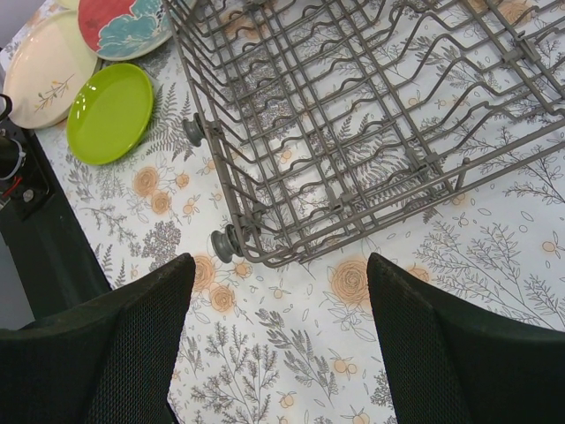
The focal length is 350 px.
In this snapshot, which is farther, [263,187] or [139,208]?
[139,208]

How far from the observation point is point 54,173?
0.51 m

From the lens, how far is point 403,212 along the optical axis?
325 mm

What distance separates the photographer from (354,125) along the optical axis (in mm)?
361

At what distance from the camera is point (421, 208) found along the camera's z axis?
0.932 ft

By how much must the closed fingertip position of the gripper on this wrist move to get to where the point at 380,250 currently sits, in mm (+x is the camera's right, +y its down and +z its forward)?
(93, 13, 177)

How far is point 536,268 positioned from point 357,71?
0.834 feet

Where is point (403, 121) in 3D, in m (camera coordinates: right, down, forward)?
(0.119, -0.094, 0.343)

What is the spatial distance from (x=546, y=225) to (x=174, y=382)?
1.266 ft

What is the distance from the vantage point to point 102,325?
75 mm

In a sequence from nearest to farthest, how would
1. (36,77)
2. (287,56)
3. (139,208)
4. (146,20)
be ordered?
(287,56) → (139,208) → (146,20) → (36,77)

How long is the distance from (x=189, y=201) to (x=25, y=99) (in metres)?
0.39

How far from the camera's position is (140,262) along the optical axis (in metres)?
0.42

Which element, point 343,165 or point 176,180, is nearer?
point 343,165

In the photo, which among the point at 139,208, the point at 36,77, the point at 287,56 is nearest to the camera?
the point at 287,56

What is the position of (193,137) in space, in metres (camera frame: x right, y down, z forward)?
(-0.084, -0.074, 0.326)

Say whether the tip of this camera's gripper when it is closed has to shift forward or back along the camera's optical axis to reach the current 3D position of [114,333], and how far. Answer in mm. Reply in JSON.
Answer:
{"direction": "back", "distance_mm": 70}

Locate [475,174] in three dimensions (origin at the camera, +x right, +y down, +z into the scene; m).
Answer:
(0.174, -0.037, 0.311)

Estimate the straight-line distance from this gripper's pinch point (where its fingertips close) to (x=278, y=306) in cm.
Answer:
21.2

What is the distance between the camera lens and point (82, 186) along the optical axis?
19.03 inches

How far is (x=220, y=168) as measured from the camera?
0.960 feet

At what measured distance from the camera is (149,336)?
0.10 metres

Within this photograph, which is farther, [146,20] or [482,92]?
[146,20]

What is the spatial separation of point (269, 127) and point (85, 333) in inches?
13.80

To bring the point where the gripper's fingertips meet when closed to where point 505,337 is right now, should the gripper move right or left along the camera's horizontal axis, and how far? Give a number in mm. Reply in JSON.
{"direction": "right", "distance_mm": 40}

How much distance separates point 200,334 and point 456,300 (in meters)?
0.33

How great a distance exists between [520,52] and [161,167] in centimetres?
40.4
